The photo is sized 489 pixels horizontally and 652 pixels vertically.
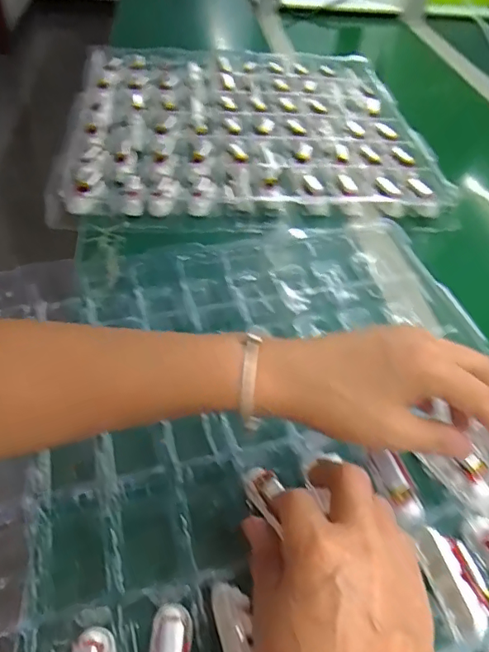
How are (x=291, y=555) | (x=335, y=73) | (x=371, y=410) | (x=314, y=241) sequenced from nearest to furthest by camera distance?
(x=291, y=555) < (x=371, y=410) < (x=314, y=241) < (x=335, y=73)

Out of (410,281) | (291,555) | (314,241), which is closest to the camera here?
(291,555)

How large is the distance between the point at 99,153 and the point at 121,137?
0.06 meters

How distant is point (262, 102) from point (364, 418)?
62.0 centimetres

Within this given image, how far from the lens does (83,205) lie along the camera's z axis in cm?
58.0

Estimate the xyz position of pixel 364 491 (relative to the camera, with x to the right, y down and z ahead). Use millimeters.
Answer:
(61, 84, 267)

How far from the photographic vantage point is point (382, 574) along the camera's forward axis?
232 millimetres

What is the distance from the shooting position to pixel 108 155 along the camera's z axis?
2.114 ft

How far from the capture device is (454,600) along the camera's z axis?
304mm

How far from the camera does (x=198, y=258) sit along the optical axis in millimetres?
501

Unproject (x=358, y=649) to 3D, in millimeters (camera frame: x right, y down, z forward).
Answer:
(46, 131, 212)

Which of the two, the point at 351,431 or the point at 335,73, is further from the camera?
the point at 335,73

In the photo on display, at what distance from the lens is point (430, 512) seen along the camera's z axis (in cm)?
33.6

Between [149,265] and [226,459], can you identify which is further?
[149,265]

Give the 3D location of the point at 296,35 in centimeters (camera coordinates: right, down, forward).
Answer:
(11.7, -66.1, 119.0)

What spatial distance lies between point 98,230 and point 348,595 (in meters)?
0.45

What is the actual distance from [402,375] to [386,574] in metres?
0.10

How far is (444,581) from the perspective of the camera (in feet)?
1.02

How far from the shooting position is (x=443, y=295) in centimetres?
47.2

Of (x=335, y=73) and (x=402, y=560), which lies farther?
(x=335, y=73)

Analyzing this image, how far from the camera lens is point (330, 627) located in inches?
8.46

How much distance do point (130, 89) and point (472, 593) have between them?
29.81 inches

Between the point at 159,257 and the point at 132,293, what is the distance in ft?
0.14
